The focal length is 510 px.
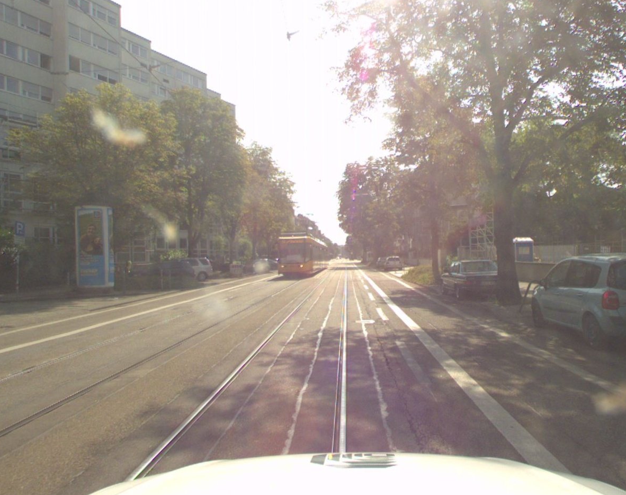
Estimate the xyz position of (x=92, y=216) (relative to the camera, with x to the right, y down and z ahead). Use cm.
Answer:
(-954, -130, 2323)

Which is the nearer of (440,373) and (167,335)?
(440,373)

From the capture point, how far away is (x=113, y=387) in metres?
6.21

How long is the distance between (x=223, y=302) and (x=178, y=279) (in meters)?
11.7

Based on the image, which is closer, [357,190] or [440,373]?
[440,373]

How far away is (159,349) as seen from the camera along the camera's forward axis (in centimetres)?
889

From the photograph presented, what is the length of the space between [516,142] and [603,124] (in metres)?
4.23

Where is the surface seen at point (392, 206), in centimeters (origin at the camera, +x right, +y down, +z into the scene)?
(1145, -564, 7183)

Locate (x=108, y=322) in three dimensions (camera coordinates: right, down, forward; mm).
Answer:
(-5029, 1843, 13087)

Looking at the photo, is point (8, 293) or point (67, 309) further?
point (8, 293)

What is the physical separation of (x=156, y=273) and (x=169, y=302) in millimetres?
10485

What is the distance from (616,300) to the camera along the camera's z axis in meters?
7.91

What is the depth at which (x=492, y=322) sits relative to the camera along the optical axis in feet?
38.3

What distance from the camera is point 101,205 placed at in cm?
2344

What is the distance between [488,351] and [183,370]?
15.2 feet

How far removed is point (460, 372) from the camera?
21.5 feet

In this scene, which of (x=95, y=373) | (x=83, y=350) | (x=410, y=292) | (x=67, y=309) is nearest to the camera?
(x=95, y=373)

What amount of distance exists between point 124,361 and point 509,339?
651 cm

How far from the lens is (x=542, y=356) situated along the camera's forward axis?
7.59 m

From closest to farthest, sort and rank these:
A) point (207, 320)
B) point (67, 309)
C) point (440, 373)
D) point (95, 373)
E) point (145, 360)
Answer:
point (440, 373)
point (95, 373)
point (145, 360)
point (207, 320)
point (67, 309)

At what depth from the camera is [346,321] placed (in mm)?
11383

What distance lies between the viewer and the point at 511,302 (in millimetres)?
14254

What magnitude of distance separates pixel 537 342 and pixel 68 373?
7.52m
